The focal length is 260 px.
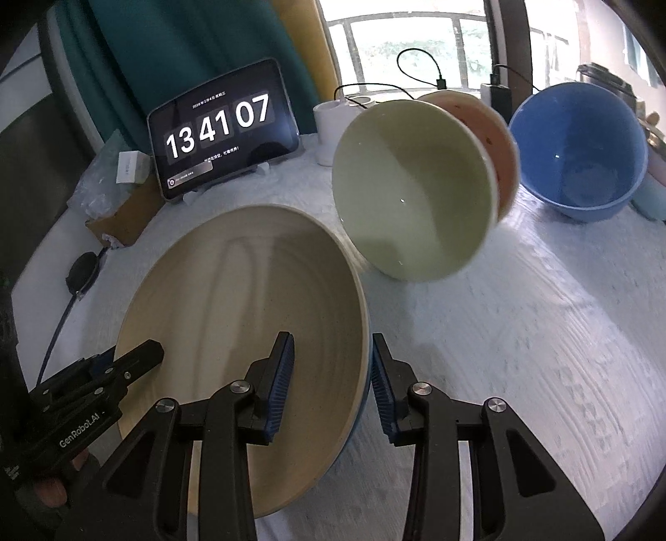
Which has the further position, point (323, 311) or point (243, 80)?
point (243, 80)

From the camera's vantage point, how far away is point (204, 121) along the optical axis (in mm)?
314

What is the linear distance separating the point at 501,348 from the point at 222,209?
33.1 cm

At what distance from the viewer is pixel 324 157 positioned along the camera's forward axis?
321 millimetres

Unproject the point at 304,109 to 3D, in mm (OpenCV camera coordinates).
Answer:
(-40, -257, 347)

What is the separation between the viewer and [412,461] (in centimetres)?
10.3

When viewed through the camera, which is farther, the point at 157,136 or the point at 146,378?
the point at 157,136

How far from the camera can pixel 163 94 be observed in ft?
1.034

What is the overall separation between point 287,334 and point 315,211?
165 mm

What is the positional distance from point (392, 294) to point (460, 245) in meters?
0.059

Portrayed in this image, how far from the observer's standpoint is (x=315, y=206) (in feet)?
0.858

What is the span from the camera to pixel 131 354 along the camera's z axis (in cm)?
13.0

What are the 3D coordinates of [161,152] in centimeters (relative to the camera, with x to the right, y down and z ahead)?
(-27.8, -19.8, 32.3)

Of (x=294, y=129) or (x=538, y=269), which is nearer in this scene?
(x=538, y=269)

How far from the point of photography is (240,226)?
18.0 centimetres

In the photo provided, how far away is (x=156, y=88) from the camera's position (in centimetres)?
30.2

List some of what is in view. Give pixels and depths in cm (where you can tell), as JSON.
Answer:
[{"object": "pale green bowl", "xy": [412, 192]}, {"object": "pink speckled bowl", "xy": [500, 142], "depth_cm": 12.1}, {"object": "blue bowl", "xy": [583, 154]}]

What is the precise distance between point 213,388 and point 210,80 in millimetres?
423
